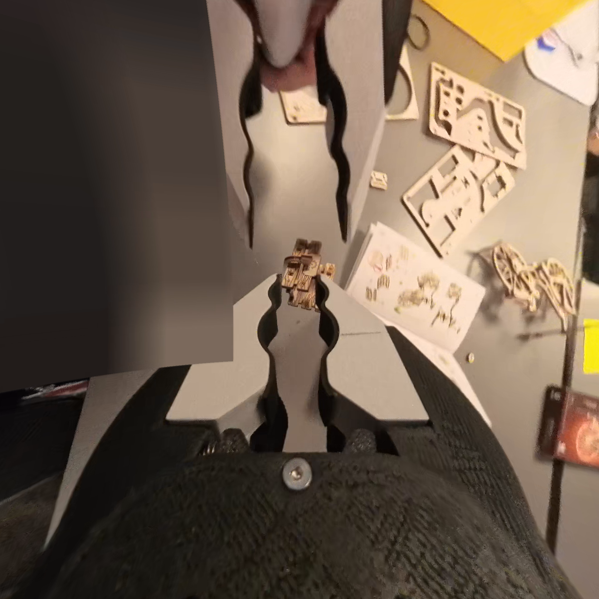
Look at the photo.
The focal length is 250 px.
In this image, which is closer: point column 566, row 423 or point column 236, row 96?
point column 236, row 96
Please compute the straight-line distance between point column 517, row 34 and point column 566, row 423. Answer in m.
0.507
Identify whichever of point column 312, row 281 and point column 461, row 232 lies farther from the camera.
point column 461, row 232
